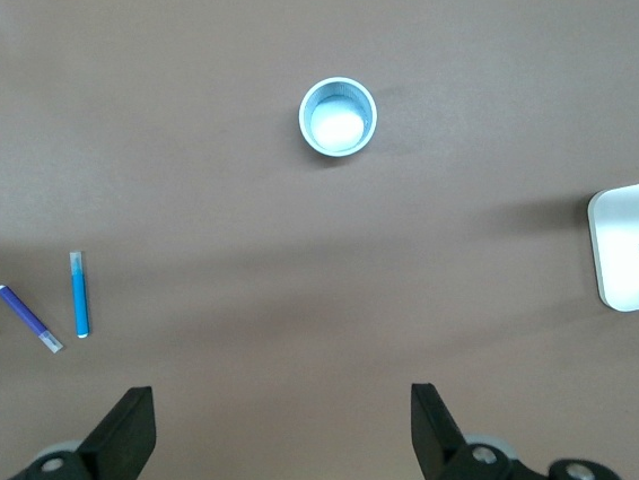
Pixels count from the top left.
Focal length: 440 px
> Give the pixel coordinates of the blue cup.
<338, 116>
